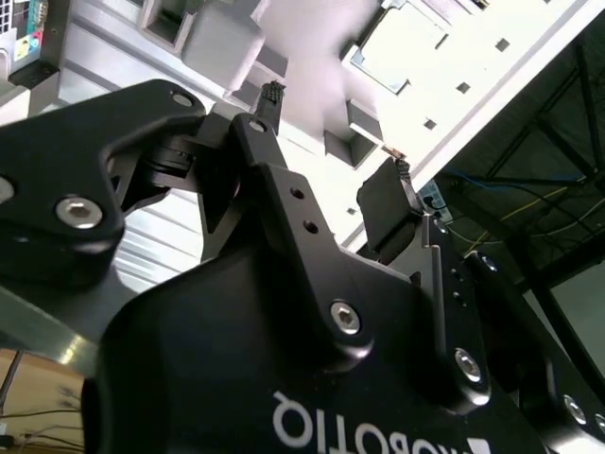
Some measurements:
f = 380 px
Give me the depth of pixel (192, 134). 10.7 cm
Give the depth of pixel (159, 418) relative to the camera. 5.1 cm
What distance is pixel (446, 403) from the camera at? 7.4 cm
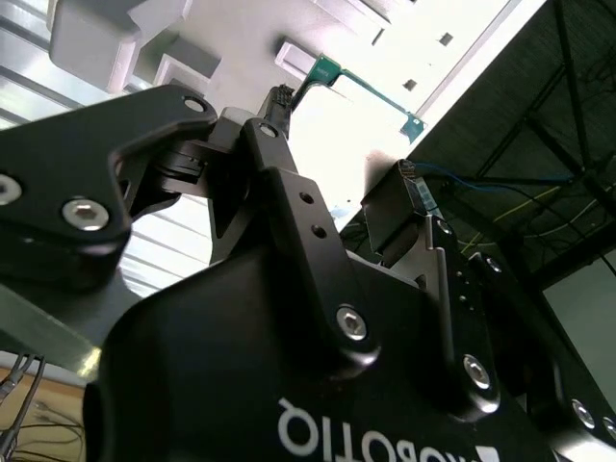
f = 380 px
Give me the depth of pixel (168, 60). 25.2 cm
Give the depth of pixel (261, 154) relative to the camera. 10.0 cm
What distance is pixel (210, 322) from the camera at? 6.5 cm
